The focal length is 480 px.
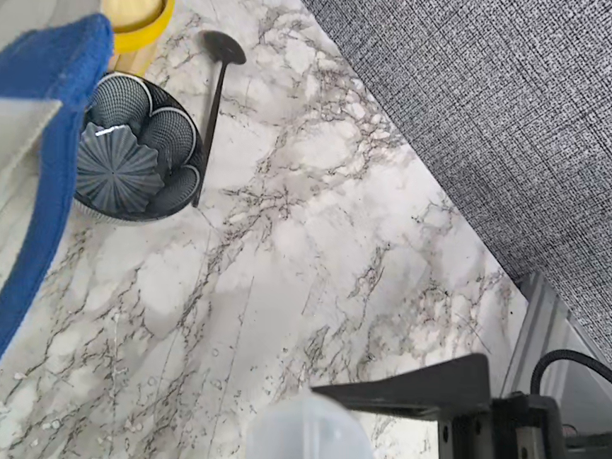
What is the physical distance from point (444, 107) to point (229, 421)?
50.2 cm

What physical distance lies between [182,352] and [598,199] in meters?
0.56

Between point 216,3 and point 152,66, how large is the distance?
133 mm

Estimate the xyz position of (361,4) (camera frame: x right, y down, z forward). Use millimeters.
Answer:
(77, -295, 662)

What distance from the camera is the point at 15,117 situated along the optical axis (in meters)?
0.13

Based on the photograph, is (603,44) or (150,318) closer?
(150,318)

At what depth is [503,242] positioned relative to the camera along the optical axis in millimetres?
731

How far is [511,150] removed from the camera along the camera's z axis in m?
0.66

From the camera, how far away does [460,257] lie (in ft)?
2.05

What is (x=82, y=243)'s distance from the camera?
0.34 metres

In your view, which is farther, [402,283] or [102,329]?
[402,283]

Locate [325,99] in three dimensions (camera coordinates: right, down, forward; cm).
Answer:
(2.4, -14.9, 57.8)

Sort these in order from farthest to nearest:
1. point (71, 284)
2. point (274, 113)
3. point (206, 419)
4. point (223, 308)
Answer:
point (274, 113) → point (223, 308) → point (206, 419) → point (71, 284)

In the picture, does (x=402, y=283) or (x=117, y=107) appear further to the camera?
(x=402, y=283)

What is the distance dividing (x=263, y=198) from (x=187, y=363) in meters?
0.17

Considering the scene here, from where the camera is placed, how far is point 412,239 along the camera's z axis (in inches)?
22.72

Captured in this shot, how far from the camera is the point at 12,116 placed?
5.26 inches

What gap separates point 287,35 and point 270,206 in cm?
23.4

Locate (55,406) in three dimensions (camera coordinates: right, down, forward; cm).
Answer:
(-15.7, 10.3, 29.4)

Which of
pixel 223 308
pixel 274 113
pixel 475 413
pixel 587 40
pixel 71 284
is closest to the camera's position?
pixel 475 413

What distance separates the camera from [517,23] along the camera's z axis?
22.65 inches

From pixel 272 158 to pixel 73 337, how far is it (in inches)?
9.85

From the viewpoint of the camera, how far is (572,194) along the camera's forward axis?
2.105 feet
